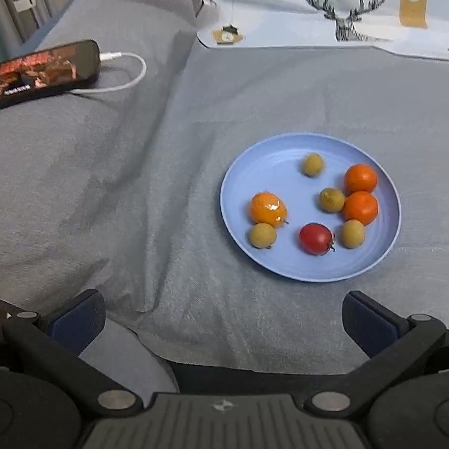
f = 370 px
1. Would you mind estimating how wide the small red tomato @ [316, 239] is?
roughly 3.3 centimeters
2. Which of the two, the small red tomato @ [316, 239] or the light blue plate @ [270, 166], is further from the camera?
the light blue plate
3. Please tell me the depth of the yellow-green fruit @ [262, 234] as seen from the camera.
roughly 35.3 centimeters
